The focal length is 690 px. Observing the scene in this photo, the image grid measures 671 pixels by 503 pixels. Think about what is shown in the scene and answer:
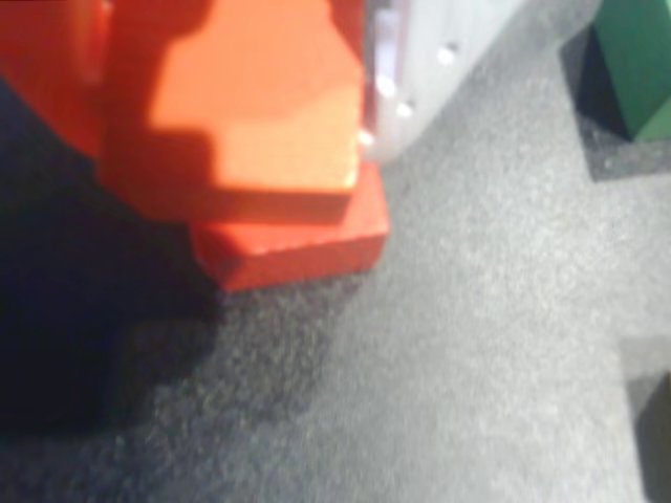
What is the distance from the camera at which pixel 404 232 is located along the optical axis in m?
0.07

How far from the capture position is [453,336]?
70mm

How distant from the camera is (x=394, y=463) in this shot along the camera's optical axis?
6.6 centimetres

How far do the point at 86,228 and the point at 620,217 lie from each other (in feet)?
0.19

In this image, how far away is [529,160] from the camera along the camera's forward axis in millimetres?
75

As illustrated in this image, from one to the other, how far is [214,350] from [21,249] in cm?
2.4

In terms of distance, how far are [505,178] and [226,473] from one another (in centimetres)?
4.2

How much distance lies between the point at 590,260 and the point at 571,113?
0.02 metres

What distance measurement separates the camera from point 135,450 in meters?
0.07

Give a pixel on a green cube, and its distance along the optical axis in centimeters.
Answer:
(634,63), 7.2 centimeters

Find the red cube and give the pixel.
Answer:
(300, 242)

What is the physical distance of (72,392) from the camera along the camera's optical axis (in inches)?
2.63

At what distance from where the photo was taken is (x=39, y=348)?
68mm

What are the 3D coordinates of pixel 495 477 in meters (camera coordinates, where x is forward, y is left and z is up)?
(0.066, -0.013, -0.022)

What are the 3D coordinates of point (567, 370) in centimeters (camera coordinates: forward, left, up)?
(6.9, -2.1, -1.2)

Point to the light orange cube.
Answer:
(256, 115)

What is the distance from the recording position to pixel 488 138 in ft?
0.25
